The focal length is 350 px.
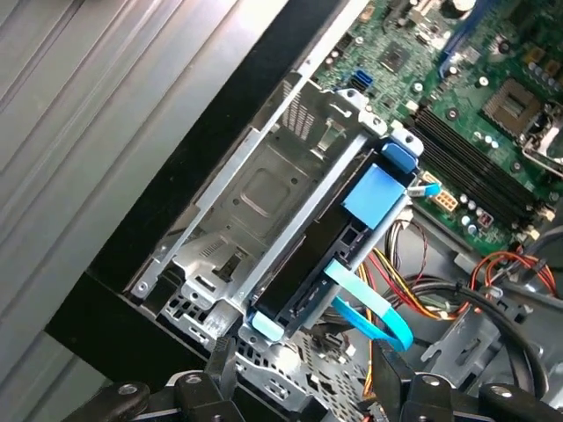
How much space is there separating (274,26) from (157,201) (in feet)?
0.301

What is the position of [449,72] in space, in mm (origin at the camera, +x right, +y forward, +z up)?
(147, 301, 125)

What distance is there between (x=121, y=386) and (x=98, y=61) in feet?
1.054

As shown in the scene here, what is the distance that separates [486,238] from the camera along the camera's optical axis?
311 millimetres

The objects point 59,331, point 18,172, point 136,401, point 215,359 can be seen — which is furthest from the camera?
point 18,172

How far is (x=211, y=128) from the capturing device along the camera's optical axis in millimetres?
151

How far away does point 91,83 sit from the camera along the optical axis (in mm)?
323

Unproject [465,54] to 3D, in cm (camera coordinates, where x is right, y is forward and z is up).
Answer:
(16.3, 30.5, 14.3)

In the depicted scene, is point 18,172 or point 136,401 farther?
point 18,172

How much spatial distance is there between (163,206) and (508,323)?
24.3 centimetres

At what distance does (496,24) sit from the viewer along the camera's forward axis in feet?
0.996

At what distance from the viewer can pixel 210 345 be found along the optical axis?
161 mm

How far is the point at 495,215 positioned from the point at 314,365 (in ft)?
0.676

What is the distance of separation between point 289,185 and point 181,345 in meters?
0.196

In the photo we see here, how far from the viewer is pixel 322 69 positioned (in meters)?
0.303

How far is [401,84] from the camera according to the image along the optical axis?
0.305 m

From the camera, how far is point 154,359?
0.156m

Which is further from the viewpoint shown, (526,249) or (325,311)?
(526,249)

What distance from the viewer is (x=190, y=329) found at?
161mm

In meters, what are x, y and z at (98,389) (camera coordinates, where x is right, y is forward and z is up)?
(-0.178, 0.336, -0.169)

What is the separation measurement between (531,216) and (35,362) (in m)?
0.481

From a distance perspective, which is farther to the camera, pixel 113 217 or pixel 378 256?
pixel 113 217

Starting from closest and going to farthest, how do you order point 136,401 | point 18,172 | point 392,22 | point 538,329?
point 136,401, point 538,329, point 392,22, point 18,172
